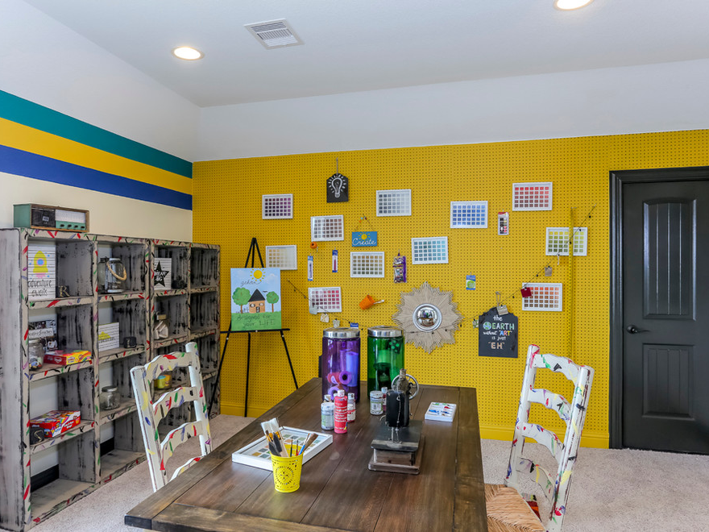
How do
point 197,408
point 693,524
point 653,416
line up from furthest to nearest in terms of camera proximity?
point 653,416, point 693,524, point 197,408

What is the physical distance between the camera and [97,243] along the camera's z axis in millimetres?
3068

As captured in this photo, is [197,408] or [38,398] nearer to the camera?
[197,408]

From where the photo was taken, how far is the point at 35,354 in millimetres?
2765

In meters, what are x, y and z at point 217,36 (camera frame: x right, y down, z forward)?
(-0.83, -1.40, 2.91)

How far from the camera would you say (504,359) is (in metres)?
4.01

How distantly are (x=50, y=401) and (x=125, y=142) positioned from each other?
1952mm

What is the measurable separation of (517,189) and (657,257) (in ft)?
3.94

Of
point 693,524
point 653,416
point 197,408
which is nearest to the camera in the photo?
point 197,408

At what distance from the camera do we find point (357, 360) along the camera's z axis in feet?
7.14

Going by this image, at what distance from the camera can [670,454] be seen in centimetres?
371

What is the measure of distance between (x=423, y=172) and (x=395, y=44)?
4.21 feet

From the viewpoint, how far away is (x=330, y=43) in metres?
3.03

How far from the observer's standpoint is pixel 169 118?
3.96 m

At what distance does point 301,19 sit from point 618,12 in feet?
5.79

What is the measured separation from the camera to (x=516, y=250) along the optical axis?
3.98 m

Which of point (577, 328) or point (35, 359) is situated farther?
point (577, 328)

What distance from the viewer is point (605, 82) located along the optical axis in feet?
11.5

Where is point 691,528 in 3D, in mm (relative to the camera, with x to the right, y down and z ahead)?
(1865, 1451, 2660)

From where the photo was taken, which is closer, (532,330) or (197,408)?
(197,408)

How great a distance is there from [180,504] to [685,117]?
4129 millimetres

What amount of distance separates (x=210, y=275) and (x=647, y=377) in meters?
3.84

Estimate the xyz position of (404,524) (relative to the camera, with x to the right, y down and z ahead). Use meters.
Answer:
(0.13, 0.66, 1.23)
